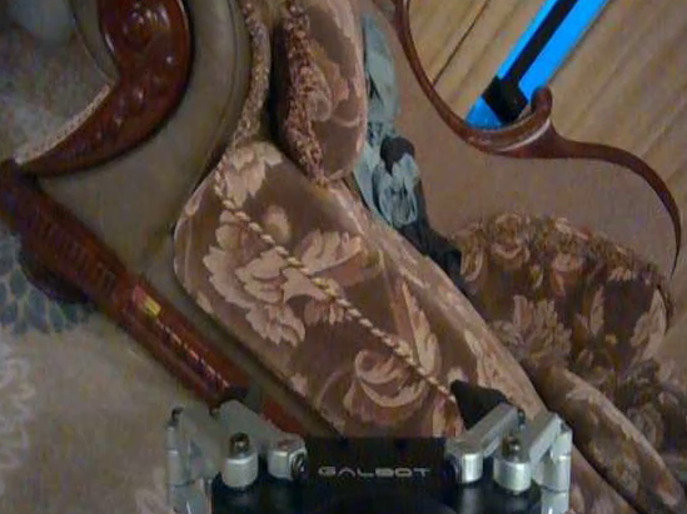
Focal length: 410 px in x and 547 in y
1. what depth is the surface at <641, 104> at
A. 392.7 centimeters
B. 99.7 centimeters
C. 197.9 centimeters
C
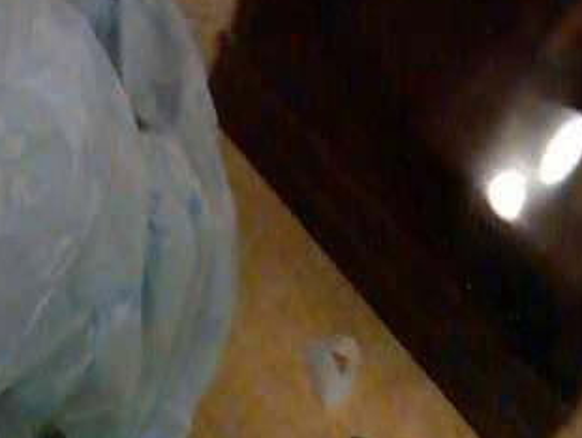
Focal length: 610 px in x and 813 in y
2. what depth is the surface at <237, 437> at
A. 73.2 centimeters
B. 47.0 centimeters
B
